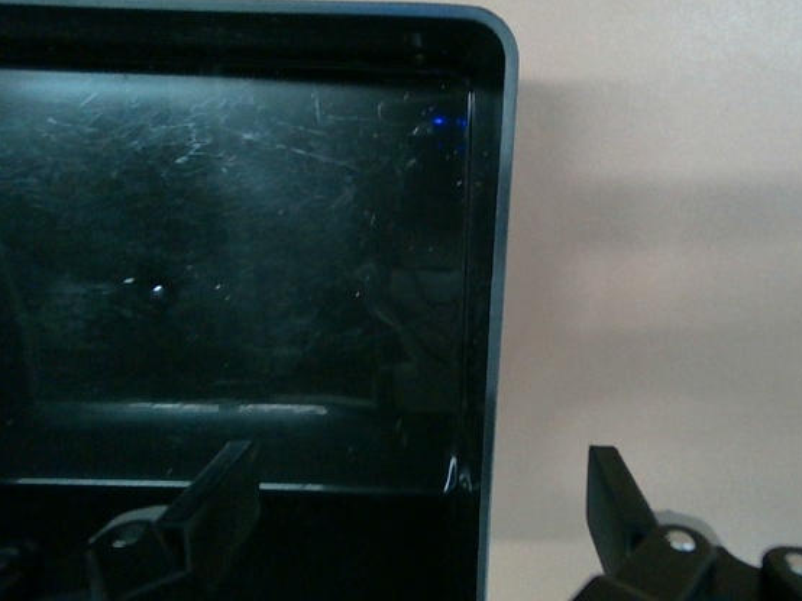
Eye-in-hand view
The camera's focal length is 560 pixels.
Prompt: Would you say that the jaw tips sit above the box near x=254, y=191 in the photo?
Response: no

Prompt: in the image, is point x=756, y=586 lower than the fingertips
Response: yes

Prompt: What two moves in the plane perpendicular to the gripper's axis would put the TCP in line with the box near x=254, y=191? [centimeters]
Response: left by 8.8 / up by 7.8

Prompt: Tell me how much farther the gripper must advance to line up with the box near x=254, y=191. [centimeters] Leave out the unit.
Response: 11.0

